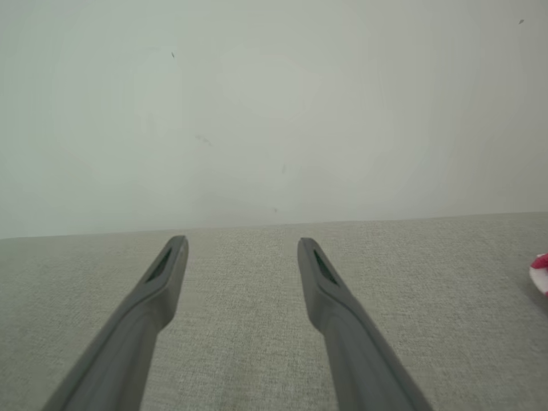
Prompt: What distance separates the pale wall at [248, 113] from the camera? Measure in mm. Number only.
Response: 526

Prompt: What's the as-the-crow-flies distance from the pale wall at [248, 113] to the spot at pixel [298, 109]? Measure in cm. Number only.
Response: 9.5

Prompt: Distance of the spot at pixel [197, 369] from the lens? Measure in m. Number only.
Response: 0.169

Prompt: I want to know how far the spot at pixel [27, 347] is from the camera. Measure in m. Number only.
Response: 0.192

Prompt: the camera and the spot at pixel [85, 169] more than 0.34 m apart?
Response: Yes

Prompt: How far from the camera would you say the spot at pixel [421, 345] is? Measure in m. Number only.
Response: 0.174

